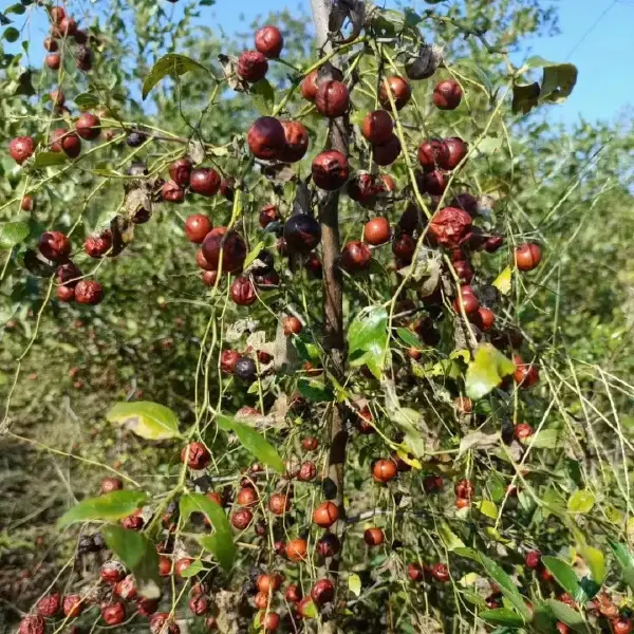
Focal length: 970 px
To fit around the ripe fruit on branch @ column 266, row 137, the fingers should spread 0.8 inches.
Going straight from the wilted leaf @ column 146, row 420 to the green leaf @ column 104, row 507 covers 1.9 inches.
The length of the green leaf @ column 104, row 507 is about 1.3 inches.
